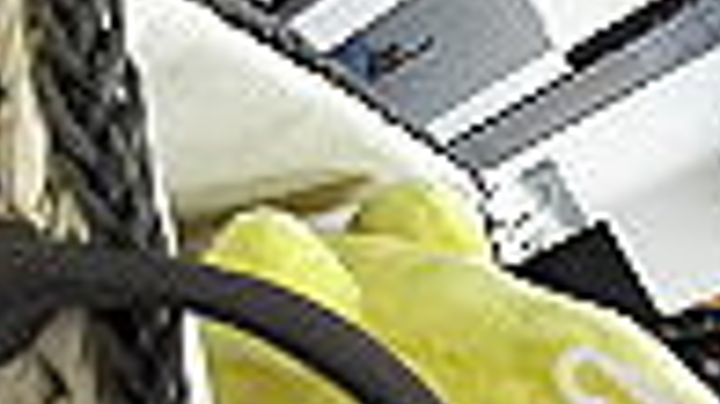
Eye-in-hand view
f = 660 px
Question: Check whether the spot at [664, 106] lies at a greater depth than the spot at [672, 224]. Write 1 for yes and 0 for no.
Answer: 0

Question: From the camera's viewpoint, is the spot at [672, 282] closer in than the spot at [642, 150]? Write 1 for yes and 0 for no.
Answer: 0

Question: Not the pixel distance, the real one: how far is the spot at [635, 165] from the spot at [642, 150]?
Answer: ~0.7 feet

Question: Compute the depth of the spot at [701, 55] in camera coordinates.
Answer: ~6.5 feet

Question: Depth to the spot at [635, 165], please.
Answer: ~10.4 feet

